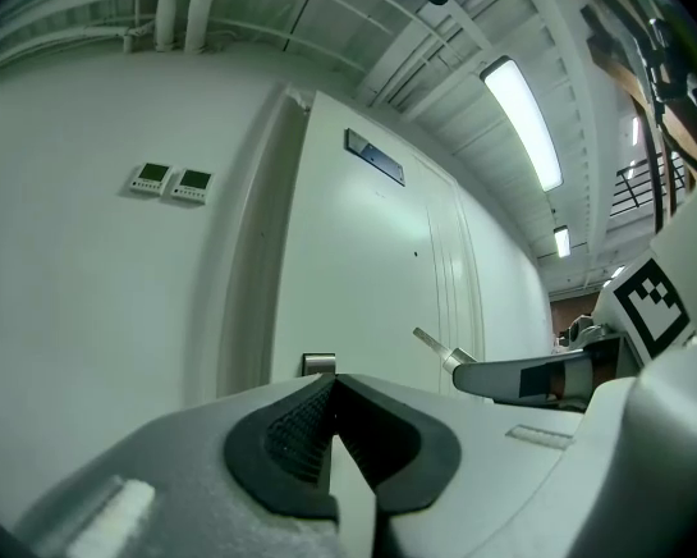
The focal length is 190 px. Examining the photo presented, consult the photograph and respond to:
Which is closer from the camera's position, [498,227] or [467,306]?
[467,306]

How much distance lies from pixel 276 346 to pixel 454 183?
4.234 feet

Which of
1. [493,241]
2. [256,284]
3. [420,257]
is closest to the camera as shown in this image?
[256,284]

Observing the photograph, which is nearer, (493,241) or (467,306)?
(467,306)

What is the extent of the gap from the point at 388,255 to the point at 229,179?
0.455 meters

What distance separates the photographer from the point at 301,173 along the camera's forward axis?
40.9 cm

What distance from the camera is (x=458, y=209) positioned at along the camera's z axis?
0.982 m

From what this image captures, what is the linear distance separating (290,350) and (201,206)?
362 mm

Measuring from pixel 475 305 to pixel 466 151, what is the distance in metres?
1.317

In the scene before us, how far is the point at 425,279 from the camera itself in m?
0.629

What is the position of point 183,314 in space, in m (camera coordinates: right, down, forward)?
(-0.308, 0.067, 0.286)

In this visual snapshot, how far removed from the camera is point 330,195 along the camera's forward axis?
45.1 cm

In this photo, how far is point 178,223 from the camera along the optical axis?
0.307 m

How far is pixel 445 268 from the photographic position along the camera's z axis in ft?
2.429

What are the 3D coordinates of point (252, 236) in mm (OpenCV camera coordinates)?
(-208, -95, 386)

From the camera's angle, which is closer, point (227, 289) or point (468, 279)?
point (227, 289)

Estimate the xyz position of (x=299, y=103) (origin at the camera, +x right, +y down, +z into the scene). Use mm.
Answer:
(-167, -661, 560)

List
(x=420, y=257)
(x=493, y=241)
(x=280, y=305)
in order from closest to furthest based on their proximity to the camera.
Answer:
(x=280, y=305)
(x=420, y=257)
(x=493, y=241)

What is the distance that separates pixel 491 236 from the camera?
128.0 centimetres

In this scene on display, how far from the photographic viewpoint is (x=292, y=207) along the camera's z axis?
1.242 feet

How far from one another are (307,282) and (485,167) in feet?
6.507

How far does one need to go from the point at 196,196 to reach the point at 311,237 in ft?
0.907

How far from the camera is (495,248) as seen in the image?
49.47 inches
